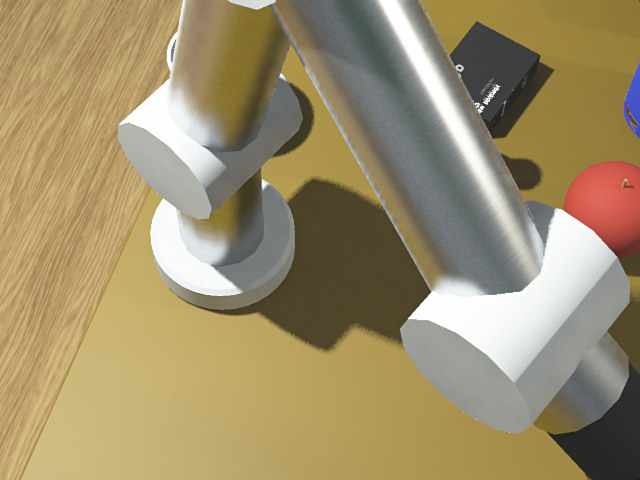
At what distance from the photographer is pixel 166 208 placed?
109.4 cm

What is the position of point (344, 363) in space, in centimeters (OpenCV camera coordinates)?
(2.0, 10.3, 106.5)

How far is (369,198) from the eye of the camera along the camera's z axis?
1.14 m

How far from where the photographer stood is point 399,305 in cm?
109.1

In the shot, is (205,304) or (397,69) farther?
(205,304)

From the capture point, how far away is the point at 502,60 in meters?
1.18

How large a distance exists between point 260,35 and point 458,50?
472mm

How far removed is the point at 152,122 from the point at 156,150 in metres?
0.02

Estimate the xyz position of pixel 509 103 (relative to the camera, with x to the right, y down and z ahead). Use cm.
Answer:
(17.5, -12.6, 117.6)

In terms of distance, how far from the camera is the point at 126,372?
1.06 metres

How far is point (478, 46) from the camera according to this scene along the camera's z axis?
118.7 centimetres

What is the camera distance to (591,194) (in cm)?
106.4

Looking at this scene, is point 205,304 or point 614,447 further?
point 205,304

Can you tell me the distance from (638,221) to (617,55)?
0.23 meters

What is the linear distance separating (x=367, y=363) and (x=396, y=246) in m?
0.11

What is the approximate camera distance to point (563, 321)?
28.04 inches

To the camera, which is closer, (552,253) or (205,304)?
(552,253)

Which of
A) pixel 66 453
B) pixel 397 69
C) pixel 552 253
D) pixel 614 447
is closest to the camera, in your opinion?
pixel 397 69

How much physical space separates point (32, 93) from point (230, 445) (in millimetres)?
1154

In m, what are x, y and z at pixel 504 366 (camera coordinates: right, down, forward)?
(0.101, 0.069, 0.694)

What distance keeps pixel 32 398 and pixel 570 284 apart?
1222 millimetres

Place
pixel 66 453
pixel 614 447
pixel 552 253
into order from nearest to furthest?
1. pixel 552 253
2. pixel 614 447
3. pixel 66 453

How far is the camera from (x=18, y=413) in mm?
1783
